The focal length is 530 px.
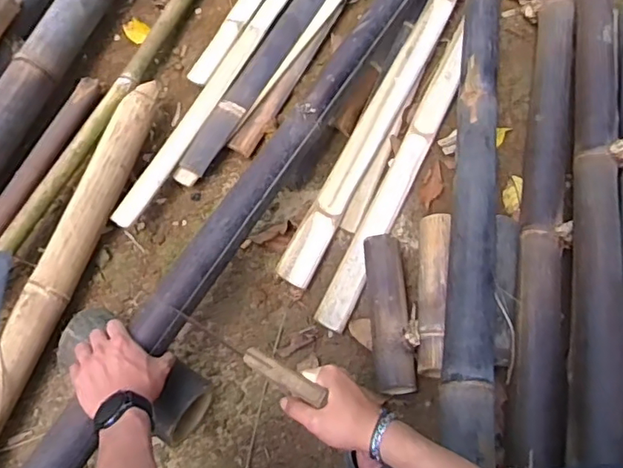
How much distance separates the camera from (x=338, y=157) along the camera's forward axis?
954mm

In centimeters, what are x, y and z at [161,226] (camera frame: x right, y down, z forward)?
(-25.4, -1.3, 90.1)

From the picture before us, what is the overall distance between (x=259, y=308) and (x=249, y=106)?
0.365 meters

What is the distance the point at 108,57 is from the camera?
105.1cm

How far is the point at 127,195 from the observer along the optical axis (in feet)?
2.876

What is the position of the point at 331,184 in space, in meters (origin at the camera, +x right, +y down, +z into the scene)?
(0.034, -0.085, 0.912)

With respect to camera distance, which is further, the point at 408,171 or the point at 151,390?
the point at 408,171

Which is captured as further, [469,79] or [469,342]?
[469,79]

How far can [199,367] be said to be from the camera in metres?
0.805

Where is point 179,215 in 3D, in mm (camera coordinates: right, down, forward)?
(-225, -31, 908)

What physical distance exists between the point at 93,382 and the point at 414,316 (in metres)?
0.454

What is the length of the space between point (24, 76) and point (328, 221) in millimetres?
574

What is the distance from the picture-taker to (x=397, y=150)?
0.967 metres

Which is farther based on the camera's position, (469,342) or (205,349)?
(205,349)

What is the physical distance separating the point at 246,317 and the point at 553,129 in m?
0.606

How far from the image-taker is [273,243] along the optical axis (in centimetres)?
88.4

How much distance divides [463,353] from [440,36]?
2.224ft

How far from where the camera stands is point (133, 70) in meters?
0.974

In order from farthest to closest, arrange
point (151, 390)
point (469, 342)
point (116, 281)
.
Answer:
point (116, 281) > point (469, 342) > point (151, 390)

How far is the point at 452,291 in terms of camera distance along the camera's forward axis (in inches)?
29.57

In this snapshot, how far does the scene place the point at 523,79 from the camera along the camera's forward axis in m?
1.016

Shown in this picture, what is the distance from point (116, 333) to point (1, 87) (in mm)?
519

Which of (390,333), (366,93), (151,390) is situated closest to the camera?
(151,390)
